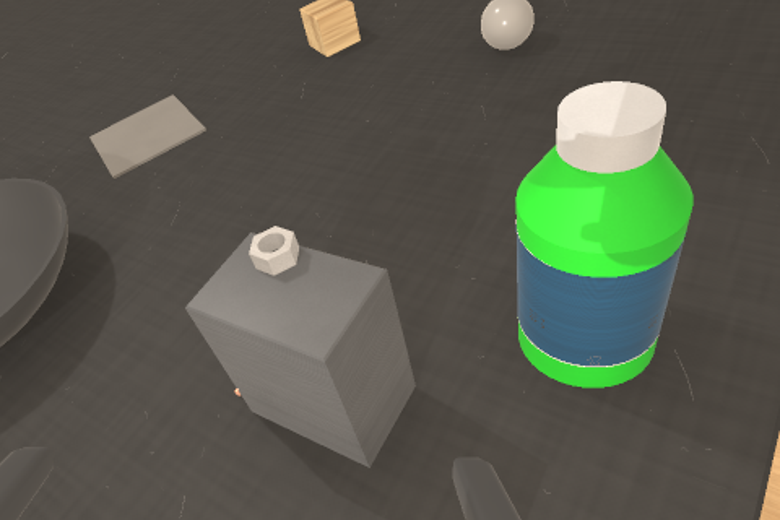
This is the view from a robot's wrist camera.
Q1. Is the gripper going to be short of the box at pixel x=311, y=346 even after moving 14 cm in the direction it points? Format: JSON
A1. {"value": false}

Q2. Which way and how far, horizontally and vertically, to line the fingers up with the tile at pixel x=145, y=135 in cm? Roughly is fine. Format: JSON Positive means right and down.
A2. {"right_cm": -14, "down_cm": -2}

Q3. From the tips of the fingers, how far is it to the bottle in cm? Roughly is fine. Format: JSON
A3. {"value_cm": 14}

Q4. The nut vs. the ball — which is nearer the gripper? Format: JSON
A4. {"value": "nut"}

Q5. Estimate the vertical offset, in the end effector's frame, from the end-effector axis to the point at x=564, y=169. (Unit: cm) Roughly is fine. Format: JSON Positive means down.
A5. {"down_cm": -3}

